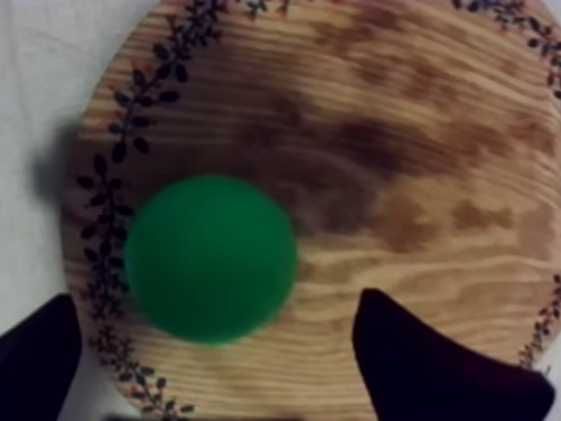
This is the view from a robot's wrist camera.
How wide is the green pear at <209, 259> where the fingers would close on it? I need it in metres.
Close to 0.06 m.
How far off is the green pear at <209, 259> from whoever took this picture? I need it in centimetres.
I'd estimate 14 cm.
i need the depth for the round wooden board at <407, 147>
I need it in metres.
About 0.19 m.
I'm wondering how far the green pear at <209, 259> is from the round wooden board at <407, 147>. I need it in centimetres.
approx 11 cm
